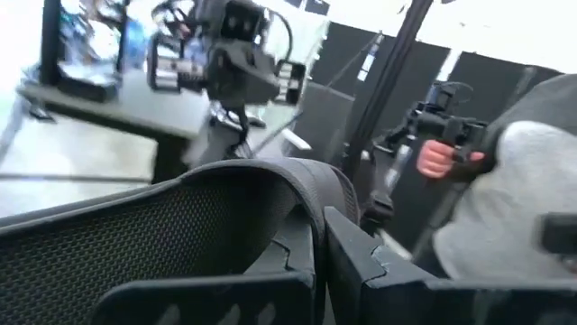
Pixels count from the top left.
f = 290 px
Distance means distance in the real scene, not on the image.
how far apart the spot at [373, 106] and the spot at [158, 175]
643 millimetres.
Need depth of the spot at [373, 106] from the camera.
612 millimetres.
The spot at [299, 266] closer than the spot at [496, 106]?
Yes.
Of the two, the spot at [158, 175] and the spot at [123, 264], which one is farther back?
The spot at [158, 175].
